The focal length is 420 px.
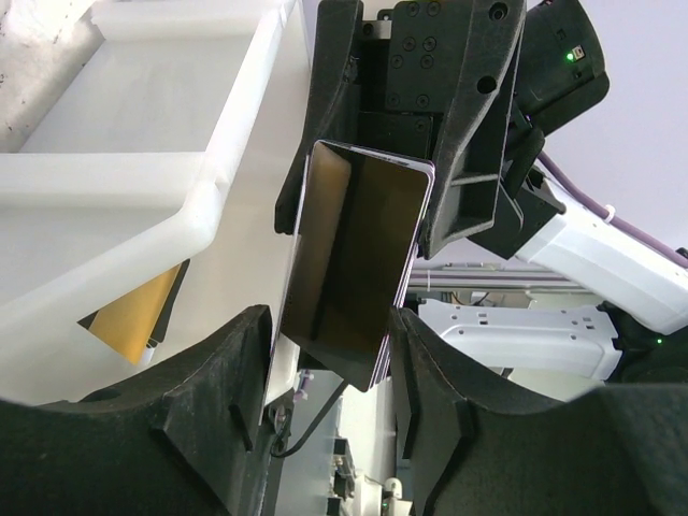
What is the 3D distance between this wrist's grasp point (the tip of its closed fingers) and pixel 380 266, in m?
0.025

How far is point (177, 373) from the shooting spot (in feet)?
0.280

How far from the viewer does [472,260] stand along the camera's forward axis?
0.812 metres

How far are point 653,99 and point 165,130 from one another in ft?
2.127

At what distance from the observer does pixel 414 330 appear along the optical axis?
11.7 cm

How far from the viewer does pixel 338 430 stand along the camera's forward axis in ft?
3.005

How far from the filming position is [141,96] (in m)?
0.146

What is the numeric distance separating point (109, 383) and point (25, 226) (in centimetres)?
5.0

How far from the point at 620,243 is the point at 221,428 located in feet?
1.135

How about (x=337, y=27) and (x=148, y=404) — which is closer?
(x=148, y=404)

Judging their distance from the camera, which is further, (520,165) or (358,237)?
(520,165)

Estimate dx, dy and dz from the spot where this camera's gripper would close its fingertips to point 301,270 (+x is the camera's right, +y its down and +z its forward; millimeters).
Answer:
(-11, -16, 10)

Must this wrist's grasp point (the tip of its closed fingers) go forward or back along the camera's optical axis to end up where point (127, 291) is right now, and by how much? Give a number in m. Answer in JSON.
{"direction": "back", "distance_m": 0.048}

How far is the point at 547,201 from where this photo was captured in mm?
302

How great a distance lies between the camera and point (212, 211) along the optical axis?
106 millimetres

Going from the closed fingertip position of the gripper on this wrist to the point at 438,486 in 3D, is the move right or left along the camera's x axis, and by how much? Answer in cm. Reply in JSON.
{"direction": "right", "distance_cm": 2.4}

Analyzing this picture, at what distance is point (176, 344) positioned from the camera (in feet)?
0.663

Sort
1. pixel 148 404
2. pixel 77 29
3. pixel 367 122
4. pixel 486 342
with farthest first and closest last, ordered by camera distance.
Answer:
pixel 486 342, pixel 367 122, pixel 77 29, pixel 148 404

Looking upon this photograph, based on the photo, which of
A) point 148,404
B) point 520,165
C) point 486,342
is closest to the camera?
point 148,404

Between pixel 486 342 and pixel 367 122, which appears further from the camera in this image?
pixel 486 342

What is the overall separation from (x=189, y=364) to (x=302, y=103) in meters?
0.174

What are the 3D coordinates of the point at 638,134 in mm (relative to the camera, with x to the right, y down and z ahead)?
(412, -182, 590)

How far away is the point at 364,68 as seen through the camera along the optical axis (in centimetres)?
21.8

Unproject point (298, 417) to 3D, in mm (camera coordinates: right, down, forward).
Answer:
(-63, 198, 540)

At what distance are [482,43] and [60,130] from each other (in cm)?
16.3

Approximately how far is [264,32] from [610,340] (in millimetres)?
409

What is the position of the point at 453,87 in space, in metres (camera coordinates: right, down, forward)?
(0.050, -0.084, 0.199)
